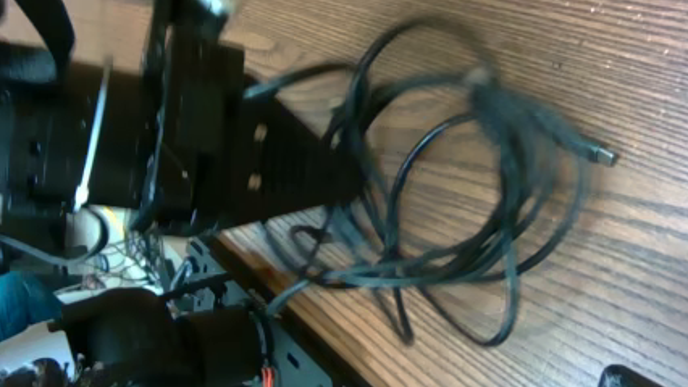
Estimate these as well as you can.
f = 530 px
What's the range from the camera to the surface at x=175, y=350?
A. 11.4 centimetres B. 20.1 centimetres C. 62.2 centimetres D. 35.4 centimetres
D
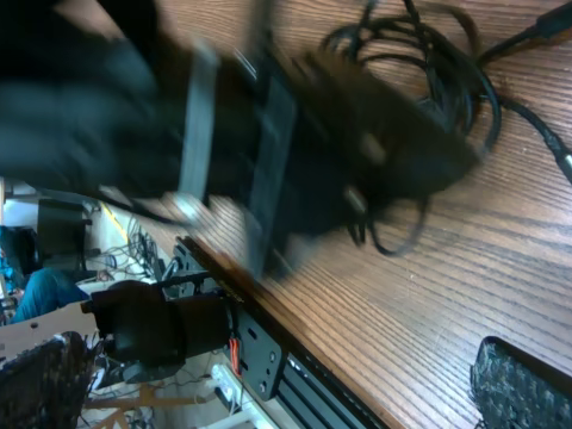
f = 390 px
What's the range from the camera to the surface at x=105, y=271?
A. 688.9 centimetres B. 323.5 centimetres
B
